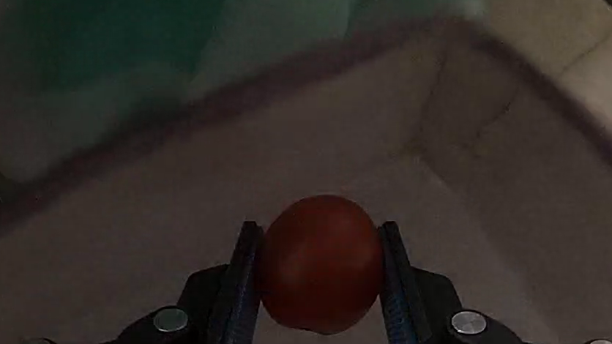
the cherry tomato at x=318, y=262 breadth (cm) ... 3.0
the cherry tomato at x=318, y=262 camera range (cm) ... 9.9
